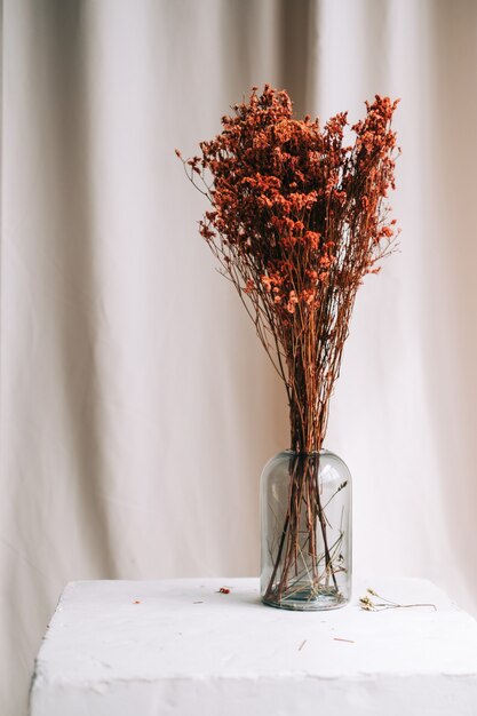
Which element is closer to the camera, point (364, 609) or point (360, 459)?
point (364, 609)

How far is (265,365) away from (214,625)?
2.72ft

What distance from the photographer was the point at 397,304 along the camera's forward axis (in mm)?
1970

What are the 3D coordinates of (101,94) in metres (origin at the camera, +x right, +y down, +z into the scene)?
(-0.29, -0.56, 1.94)

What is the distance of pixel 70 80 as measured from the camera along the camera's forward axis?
1956 mm

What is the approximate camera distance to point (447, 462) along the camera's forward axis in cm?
200

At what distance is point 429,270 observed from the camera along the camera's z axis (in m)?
1.99

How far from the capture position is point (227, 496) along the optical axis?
1.99 meters

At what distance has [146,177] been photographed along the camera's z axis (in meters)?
1.96

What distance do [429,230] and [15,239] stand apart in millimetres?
897

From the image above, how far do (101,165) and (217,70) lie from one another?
1.08 feet

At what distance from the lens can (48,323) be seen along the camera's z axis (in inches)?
76.7

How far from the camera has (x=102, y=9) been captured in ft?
6.33

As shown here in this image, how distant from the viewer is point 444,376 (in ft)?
6.55

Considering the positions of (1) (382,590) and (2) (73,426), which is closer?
(1) (382,590)

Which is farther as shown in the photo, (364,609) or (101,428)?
(101,428)

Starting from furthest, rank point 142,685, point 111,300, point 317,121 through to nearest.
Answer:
point 111,300
point 317,121
point 142,685

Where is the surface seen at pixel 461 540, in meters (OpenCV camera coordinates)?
(0.49, 0.40, 1.99)

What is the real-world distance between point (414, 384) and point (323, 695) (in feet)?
3.31

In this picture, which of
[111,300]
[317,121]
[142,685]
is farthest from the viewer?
[111,300]

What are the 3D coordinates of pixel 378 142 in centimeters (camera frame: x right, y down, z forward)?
(19, -30, 125)

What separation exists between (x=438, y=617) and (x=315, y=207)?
61cm

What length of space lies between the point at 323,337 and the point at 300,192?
0.68 feet
